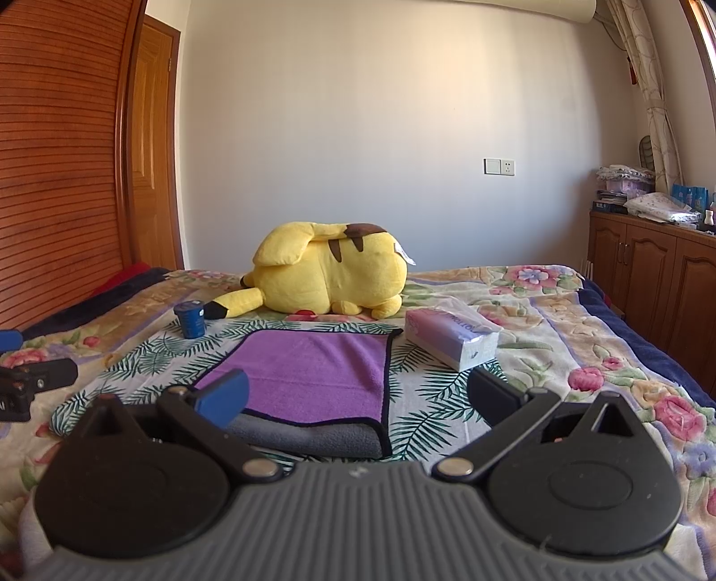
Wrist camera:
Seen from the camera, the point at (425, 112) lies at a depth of 1.5 m.
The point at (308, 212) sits 1.8 m from the camera.
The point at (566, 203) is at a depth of 1.5 m.
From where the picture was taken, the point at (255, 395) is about 0.4 m away.
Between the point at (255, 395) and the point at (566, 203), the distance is 1.8 m.
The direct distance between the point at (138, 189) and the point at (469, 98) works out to 1.8 m.
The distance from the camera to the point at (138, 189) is 1.4 m.
